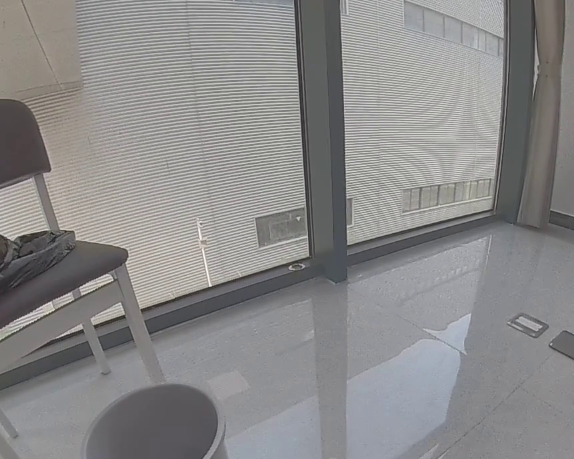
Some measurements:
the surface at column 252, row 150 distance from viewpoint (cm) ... 128
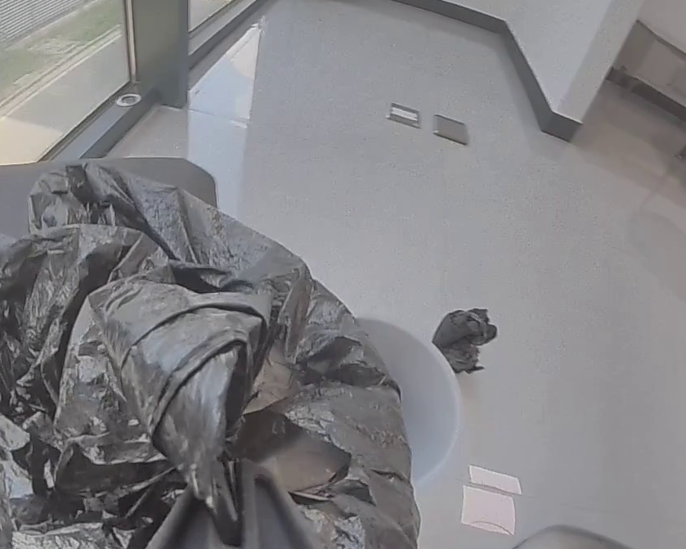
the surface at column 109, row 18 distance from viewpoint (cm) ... 86
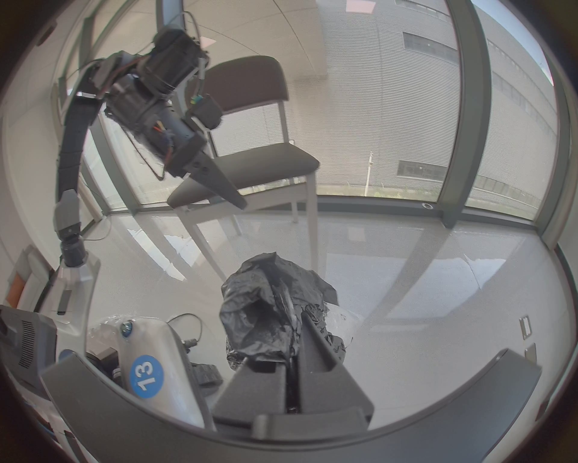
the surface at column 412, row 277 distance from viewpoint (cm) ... 51
